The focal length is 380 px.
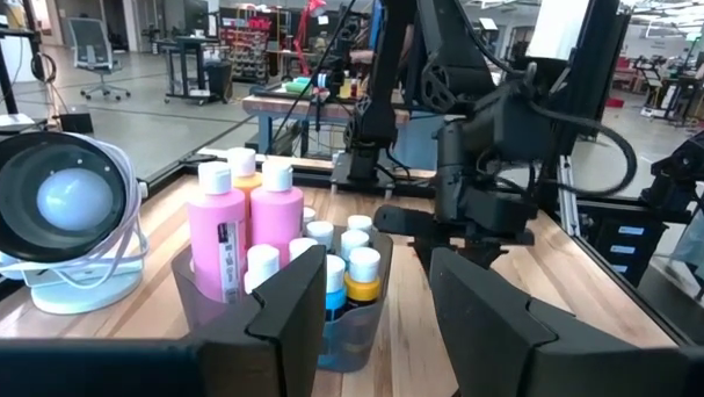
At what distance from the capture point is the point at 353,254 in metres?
0.332

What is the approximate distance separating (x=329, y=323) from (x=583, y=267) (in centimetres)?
42.9

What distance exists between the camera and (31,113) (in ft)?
12.571

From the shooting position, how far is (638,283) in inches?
30.36

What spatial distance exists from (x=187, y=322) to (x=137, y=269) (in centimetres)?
11.4

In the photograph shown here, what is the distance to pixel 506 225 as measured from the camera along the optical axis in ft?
1.173

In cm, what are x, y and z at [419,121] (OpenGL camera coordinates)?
(32.6, 37.4, -183.8)

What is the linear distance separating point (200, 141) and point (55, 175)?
3897 mm

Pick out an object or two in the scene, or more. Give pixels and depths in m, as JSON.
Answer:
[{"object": "white fan", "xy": [53, 214], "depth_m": 0.323}]

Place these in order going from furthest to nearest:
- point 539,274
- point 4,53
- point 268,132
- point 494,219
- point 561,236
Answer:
point 4,53, point 268,132, point 561,236, point 539,274, point 494,219

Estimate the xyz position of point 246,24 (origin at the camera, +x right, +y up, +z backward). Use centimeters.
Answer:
(-150.1, 246.1, -532.8)

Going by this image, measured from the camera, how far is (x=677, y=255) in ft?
7.392

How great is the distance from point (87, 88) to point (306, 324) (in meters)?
6.554

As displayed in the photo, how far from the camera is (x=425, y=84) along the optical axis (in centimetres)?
42.7

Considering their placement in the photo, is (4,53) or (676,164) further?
(4,53)

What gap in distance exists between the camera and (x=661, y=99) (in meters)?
4.687

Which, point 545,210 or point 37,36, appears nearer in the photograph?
point 545,210

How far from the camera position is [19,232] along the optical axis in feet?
1.030
